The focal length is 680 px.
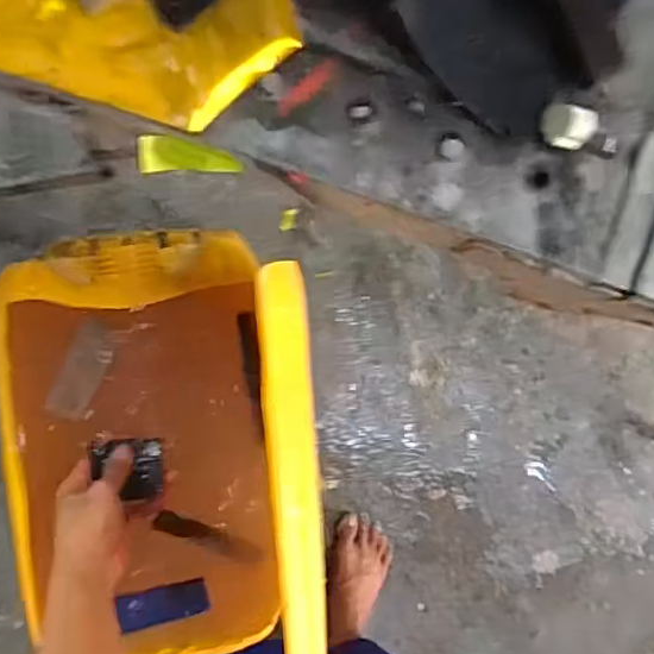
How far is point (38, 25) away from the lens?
1.071ft

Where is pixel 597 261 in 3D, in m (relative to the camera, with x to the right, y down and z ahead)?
(0.143, -0.033, 0.378)

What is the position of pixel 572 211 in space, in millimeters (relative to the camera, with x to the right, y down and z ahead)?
(129, -60, 376)

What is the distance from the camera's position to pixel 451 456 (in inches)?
44.95

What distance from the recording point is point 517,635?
1.170 meters

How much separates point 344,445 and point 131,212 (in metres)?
0.496

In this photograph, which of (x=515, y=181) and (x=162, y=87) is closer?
(x=162, y=87)

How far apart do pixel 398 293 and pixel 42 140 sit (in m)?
0.579

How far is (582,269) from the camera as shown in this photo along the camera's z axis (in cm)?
37.9

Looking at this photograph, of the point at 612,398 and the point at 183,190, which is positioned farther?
the point at 612,398

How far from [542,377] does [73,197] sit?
79.7 centimetres

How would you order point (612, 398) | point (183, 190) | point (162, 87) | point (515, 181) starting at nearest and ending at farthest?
point (162, 87), point (515, 181), point (183, 190), point (612, 398)

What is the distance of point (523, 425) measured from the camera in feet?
3.792

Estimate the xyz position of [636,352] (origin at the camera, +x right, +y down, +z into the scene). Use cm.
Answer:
(51.3, 4.8, 117.8)

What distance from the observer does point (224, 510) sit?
0.654 metres

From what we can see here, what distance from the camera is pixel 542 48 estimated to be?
36.6cm

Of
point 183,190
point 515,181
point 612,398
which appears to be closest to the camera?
point 515,181

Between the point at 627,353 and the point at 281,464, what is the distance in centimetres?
92.1

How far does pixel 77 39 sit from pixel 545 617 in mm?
1173

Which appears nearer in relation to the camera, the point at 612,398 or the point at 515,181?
the point at 515,181

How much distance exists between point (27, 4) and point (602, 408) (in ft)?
3.570

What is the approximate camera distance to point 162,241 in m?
0.824

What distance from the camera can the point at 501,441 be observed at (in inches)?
45.32
